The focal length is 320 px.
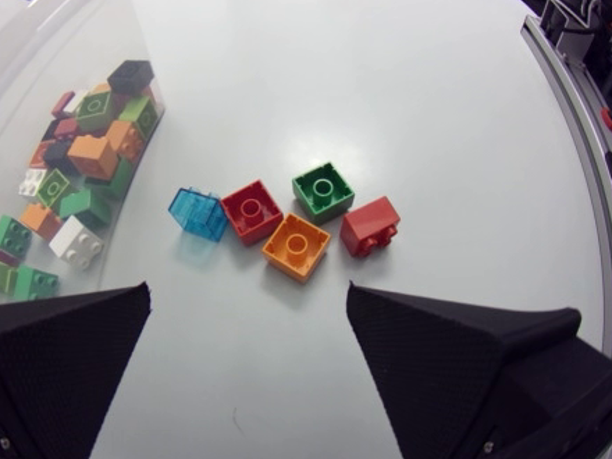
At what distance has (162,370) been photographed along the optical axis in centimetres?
18.1

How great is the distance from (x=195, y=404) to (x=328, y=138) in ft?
0.736

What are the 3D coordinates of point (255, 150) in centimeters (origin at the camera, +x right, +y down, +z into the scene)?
(-4.1, -6.4, 25.0)

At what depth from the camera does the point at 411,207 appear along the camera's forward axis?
229 millimetres

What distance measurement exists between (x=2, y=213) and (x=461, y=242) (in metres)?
0.290

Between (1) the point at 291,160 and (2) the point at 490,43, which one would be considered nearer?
(1) the point at 291,160

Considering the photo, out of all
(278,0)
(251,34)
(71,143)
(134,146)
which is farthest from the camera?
(278,0)

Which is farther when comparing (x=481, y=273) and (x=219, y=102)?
(x=219, y=102)

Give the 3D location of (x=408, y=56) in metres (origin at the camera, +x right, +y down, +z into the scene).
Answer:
(0.123, -0.188, 0.304)

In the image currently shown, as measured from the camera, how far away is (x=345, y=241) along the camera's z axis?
21.2 cm

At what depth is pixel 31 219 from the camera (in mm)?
124

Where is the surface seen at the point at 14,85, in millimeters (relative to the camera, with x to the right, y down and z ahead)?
(-134, -68, 88)

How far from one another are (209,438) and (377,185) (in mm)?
215

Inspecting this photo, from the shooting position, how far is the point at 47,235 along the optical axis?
5.53 inches

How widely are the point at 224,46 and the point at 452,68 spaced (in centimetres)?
26.6

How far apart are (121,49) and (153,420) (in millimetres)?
271

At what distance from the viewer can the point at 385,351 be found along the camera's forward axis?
85mm

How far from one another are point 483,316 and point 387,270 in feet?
0.503

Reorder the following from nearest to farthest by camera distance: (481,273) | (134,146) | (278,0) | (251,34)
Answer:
(481,273)
(134,146)
(251,34)
(278,0)

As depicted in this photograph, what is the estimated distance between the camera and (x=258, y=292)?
0.205 metres

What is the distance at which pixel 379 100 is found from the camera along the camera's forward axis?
0.897 feet

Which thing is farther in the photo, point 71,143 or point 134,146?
point 134,146

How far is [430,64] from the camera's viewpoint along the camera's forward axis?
11.74 inches
